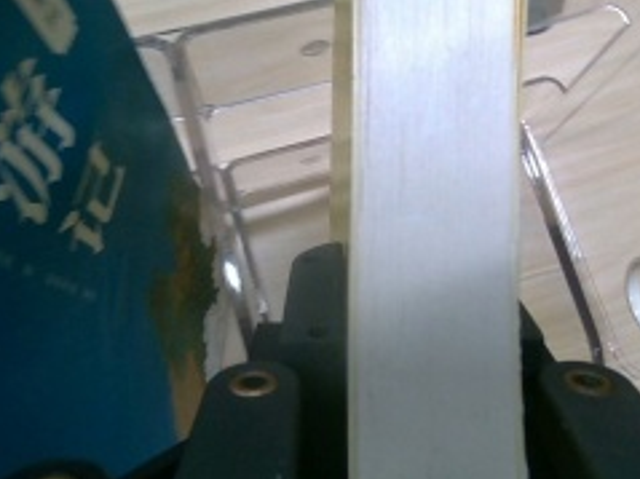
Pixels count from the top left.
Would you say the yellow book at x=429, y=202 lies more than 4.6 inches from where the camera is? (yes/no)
no
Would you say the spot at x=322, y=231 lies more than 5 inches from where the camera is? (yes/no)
yes
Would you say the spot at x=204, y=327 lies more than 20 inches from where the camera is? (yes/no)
no
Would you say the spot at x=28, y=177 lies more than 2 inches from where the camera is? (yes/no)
yes
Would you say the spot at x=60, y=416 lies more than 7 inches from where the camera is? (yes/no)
no
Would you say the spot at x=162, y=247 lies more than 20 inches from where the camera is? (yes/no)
no
